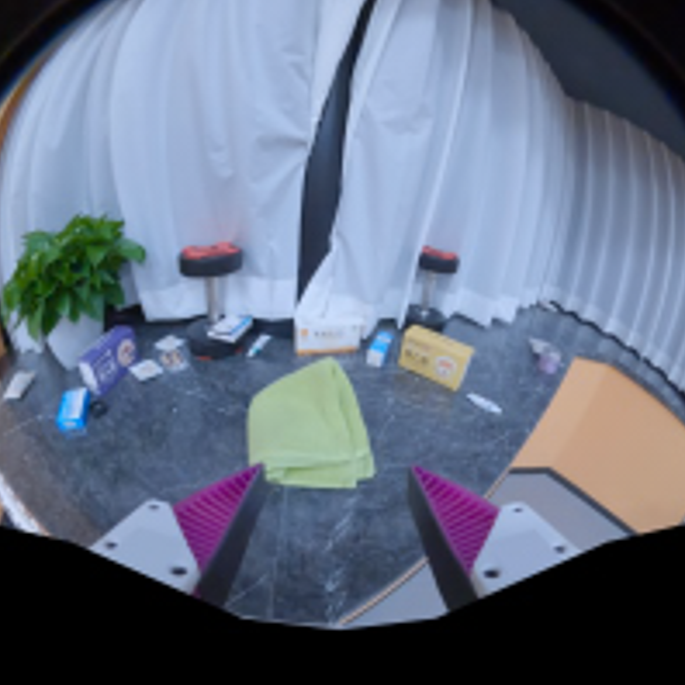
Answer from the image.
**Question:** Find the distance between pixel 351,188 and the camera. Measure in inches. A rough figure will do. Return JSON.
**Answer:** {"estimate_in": 26}

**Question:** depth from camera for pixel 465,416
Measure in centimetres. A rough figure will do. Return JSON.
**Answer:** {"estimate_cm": 62}

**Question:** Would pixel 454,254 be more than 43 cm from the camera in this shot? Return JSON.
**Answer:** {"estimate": true}

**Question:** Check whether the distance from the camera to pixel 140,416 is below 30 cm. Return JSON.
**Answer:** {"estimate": false}

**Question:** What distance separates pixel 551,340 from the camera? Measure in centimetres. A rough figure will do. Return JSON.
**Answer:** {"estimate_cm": 108}

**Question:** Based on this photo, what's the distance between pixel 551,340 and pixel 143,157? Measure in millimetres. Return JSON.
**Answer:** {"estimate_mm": 1544}

